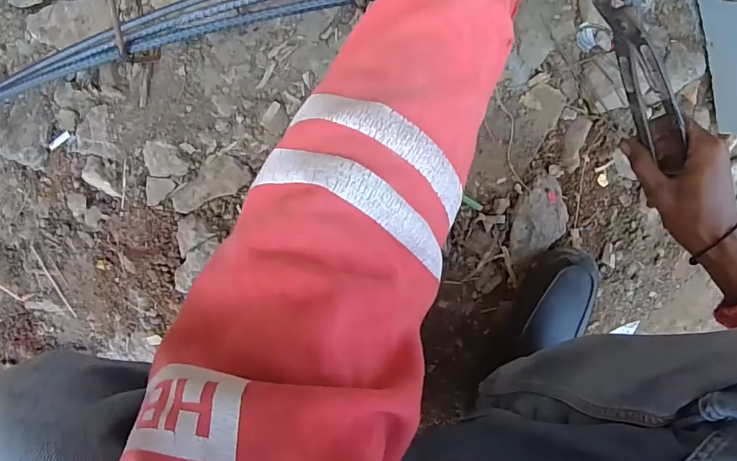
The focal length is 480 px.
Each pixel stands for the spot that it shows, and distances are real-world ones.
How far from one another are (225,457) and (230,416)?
0.014m

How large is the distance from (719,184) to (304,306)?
0.324m

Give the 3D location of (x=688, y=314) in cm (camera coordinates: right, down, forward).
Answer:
(50.9, 15.2, 64.7)

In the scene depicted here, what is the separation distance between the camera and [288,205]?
0.193m

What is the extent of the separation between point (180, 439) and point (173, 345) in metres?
0.062

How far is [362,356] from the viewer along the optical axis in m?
0.186

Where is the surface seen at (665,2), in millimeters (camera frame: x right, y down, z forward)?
(385, -294, 489)

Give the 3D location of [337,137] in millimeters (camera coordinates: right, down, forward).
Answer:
(-14, -40, 204)

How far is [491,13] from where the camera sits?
22.4cm

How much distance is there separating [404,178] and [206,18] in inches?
7.56

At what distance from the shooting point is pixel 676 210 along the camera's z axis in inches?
13.06

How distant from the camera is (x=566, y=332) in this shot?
0.557 meters

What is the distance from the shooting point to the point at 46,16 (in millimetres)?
415

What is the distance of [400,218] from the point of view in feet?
0.685

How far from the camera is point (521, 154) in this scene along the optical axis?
53.4 cm

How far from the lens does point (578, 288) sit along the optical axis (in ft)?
1.724
